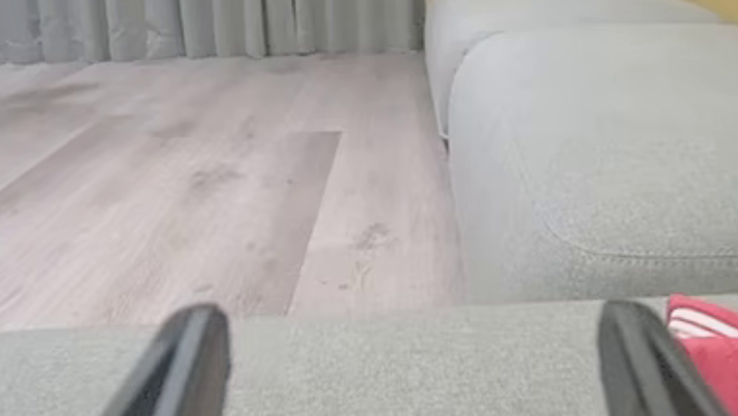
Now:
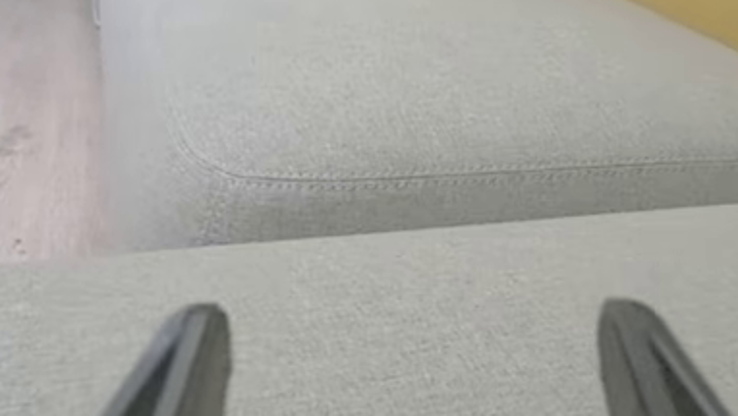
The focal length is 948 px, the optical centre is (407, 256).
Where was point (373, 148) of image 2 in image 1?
[710, 230]
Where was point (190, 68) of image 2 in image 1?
[549, 169]
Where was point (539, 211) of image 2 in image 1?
out of view
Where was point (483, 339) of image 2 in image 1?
out of view
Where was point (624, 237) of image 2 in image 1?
out of view
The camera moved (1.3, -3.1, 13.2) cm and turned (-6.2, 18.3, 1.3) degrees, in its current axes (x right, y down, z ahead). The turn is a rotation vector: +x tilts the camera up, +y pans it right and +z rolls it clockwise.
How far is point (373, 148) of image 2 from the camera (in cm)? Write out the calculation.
In image 1: (710, 230)
Lens distortion: small
Corrected for the turn = (710, 230) rotated by (6.2, -18.3, -1.3) degrees = (397, 126)
Shift in x = 397 - 373 = 24 px
Pixels from centre = 397 - 407 = -10 px
Depth = (focal length * move right - pixels from centre * move ahead) / shift = (948 * 1.3 - (-10) * 13.2) / 24 = (1232.4 - (-132)) / 24 = 1364.4 / 24 = 56.9 cm
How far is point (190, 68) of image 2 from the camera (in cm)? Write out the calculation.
In image 1: (549, 169)
Lens distortion: small
Corrected for the turn = (549, 169) rotated by (6.2, -18.3, -1.3) degrees = (240, 63)
Shift in x = 240 - 190 = 50 px
Pixels from centre = 240 - 407 = -167 px
Depth = (focal length * move right - pixels from centre * move ahead) / shift = (948 * 1.3 - (-167) * 13.2) / 50 = (1232.4 - (-2204.4)) / 50 = 3436.8 / 50 = 68.7 cm
